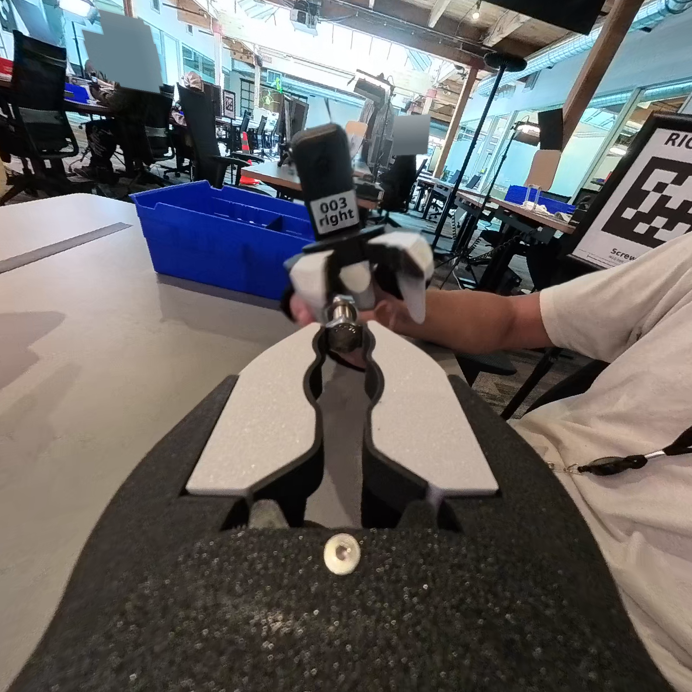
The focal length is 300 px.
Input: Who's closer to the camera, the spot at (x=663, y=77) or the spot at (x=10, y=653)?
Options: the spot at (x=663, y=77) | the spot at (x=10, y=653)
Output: the spot at (x=10, y=653)
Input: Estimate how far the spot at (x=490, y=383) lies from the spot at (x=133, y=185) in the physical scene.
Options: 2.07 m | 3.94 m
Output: 3.94 m
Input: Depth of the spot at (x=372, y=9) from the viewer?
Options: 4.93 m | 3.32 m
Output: 4.93 m
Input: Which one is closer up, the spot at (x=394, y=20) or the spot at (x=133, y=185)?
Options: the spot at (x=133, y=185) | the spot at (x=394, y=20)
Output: the spot at (x=133, y=185)
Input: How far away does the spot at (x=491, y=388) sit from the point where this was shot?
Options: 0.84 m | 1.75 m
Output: 1.75 m
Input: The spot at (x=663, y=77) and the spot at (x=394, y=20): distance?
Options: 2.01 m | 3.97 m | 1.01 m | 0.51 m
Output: 3.97 m
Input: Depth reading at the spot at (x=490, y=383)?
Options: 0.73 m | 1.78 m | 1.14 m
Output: 1.78 m
